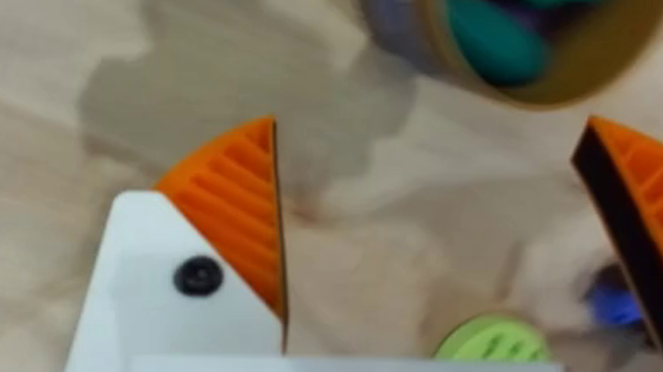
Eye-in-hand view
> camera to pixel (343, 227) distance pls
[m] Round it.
0.37
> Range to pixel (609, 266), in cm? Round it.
45
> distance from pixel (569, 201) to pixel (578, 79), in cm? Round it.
12
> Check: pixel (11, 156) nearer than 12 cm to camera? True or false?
False
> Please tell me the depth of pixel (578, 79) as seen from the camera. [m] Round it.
0.33
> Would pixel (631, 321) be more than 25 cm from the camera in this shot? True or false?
True
